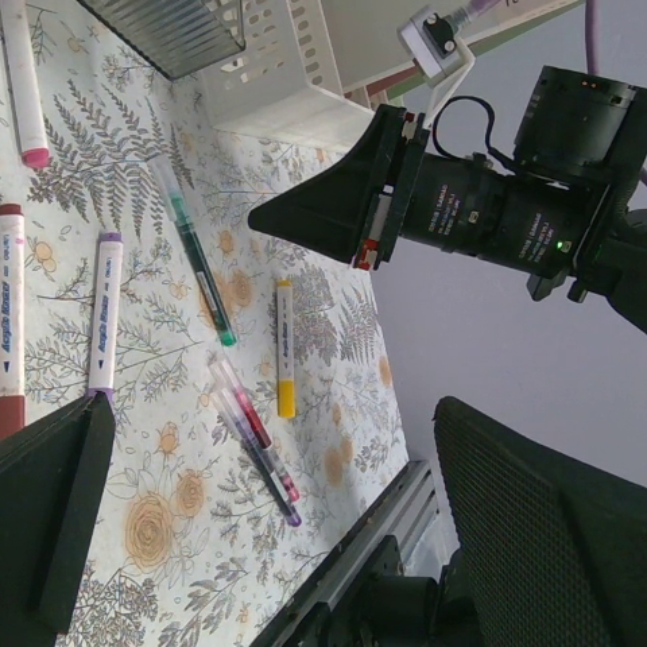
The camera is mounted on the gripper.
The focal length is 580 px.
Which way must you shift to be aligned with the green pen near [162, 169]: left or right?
left
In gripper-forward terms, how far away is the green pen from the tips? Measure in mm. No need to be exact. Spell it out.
two hundred sixty-four millimetres
